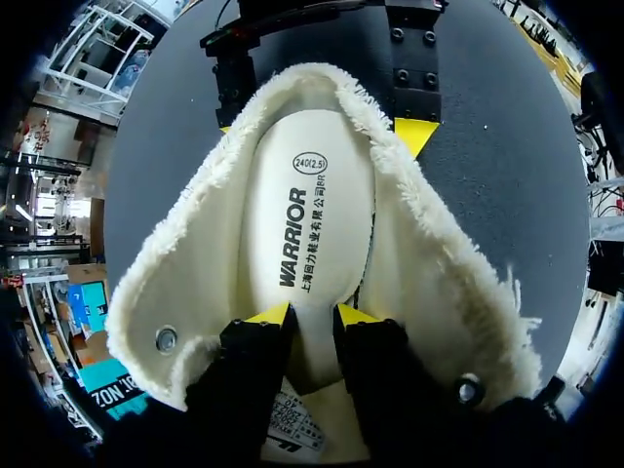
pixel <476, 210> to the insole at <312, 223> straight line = 0.096 metres
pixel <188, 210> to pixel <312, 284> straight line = 0.065 metres
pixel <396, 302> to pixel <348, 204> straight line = 0.046 metres
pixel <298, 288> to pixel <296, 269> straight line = 0.010 metres
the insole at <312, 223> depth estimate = 0.093 metres
